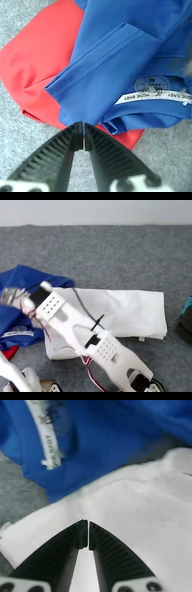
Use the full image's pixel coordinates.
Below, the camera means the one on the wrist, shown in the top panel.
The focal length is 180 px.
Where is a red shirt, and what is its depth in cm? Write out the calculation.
Location: (41, 60)
Endpoints: (24, 115), (41, 10)
Size in pixels = √((41 - 24)² + (115 - 10)²) = 106 px
True size ≈ 12.8 cm
Distance = focal length × true size / size in pixels = 180 × 12.8 / 106 = 21.7 cm
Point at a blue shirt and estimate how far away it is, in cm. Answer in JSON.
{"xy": [125, 60], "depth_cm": 17.7}
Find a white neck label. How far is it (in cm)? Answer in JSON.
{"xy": [152, 96], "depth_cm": 19.6}
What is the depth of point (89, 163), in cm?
24.2
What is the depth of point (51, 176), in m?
0.081
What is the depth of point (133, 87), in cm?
19.5
